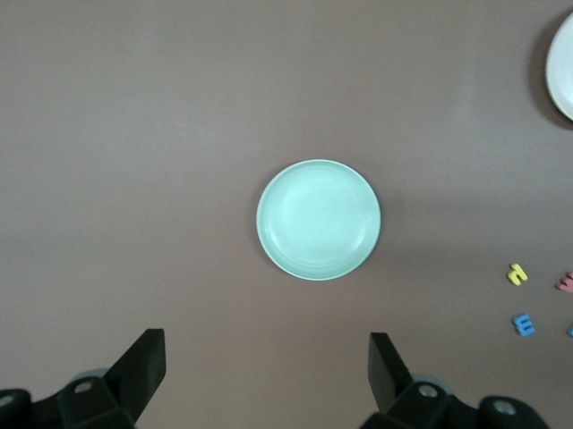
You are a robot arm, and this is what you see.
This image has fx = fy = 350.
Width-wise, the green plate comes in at 198 mm.
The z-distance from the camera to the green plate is 583 mm.
